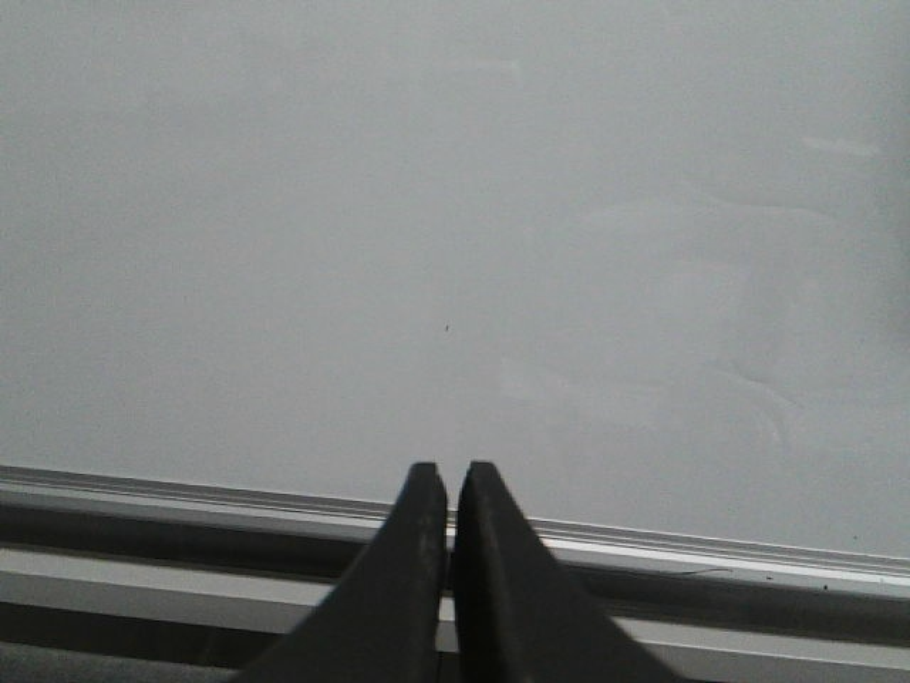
what move, relative to the hand itself, reaches the board near 428,214
=> 0.8 cm left, 1.4 cm up, 16.6 cm forward
